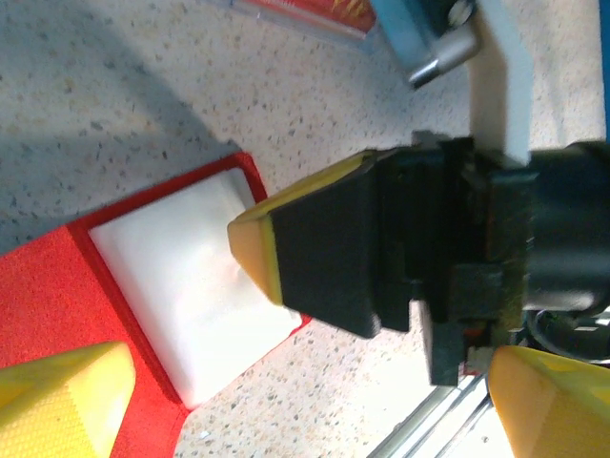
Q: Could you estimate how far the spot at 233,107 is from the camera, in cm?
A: 18.8 cm.
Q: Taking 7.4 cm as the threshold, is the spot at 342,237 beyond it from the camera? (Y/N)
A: Y.
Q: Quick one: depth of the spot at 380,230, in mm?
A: 119 mm.
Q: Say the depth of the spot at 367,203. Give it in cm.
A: 11.3 cm.
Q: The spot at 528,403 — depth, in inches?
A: 3.1 in.
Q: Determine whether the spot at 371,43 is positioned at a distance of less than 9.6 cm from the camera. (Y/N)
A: N.
